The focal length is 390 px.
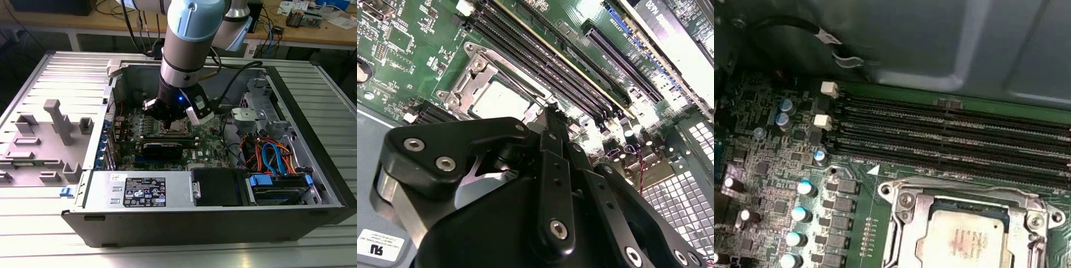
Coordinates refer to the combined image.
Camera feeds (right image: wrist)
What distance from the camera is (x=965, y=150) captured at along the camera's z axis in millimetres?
221

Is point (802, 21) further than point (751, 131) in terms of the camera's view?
No

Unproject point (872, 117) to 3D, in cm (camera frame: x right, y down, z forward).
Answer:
(-1.2, -0.9, 23.0)

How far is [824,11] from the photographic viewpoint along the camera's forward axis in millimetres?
187

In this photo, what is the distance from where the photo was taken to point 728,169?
0.228 m

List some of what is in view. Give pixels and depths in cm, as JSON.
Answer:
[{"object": "grey case wall", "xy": [962, 7], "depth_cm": 16.6}, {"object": "cpu cover", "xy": [1032, 258], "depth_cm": 19.7}]

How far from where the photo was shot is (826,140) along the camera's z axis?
0.217 metres

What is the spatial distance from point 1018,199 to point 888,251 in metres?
0.076

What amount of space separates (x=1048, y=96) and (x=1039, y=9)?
7.8cm

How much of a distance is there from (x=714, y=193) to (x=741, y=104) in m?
0.061

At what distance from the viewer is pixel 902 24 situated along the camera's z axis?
0.610 feet

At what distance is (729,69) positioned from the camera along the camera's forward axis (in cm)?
20.6

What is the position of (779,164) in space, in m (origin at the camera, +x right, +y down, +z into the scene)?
(-0.067, 0.018, 0.228)

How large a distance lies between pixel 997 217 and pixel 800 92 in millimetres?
138

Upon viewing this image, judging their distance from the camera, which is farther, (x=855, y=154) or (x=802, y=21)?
(x=855, y=154)

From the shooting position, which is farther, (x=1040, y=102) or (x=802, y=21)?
(x=1040, y=102)

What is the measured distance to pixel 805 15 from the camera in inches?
7.53

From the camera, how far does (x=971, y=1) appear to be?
0.530 ft
